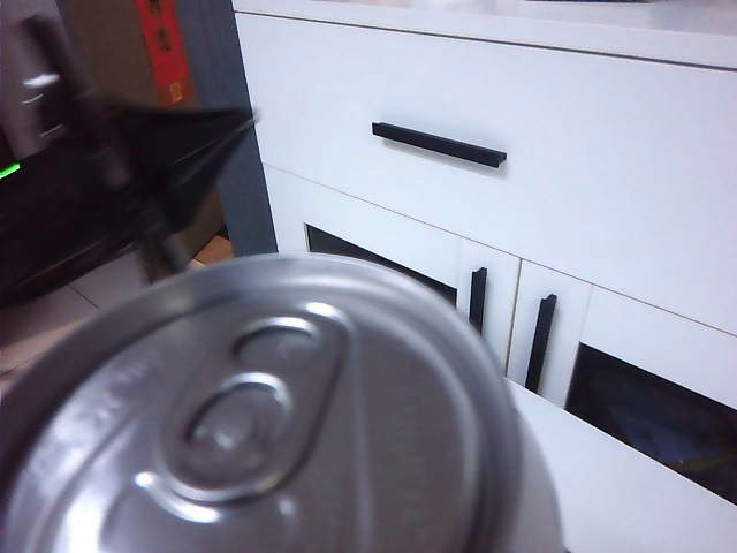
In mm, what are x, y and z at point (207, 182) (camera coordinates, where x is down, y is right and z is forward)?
(-56, -102, 320)

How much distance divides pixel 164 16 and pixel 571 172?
5.599 ft

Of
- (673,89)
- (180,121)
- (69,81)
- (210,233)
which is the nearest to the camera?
(69,81)

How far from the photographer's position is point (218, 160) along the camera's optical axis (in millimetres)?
321

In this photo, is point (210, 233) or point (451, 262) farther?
point (210, 233)

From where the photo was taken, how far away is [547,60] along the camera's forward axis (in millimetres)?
410

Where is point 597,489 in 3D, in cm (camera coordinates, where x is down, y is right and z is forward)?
(17.8, 18.4, 43.7)

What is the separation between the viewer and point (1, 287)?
0.844 feet

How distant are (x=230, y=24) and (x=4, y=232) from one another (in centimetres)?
49.4

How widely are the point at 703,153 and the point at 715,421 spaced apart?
0.240 meters

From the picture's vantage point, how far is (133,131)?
0.280 m

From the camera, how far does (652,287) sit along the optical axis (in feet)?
1.439

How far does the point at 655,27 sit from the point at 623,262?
18.2 centimetres

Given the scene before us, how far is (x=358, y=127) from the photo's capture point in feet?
1.924

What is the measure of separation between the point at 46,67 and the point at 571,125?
0.357 metres

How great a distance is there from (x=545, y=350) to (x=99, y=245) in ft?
1.409

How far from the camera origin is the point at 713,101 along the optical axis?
34.7 cm

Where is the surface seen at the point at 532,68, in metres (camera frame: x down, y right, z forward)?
(-0.165, 0.126, 0.421)

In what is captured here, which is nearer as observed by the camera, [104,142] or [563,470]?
[104,142]

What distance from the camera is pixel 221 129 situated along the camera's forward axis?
1.044ft

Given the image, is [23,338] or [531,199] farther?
[23,338]

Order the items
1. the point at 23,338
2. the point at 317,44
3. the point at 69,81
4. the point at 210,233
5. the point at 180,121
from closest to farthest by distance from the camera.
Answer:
the point at 69,81, the point at 180,121, the point at 317,44, the point at 23,338, the point at 210,233

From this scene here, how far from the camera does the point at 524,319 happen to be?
0.551 metres
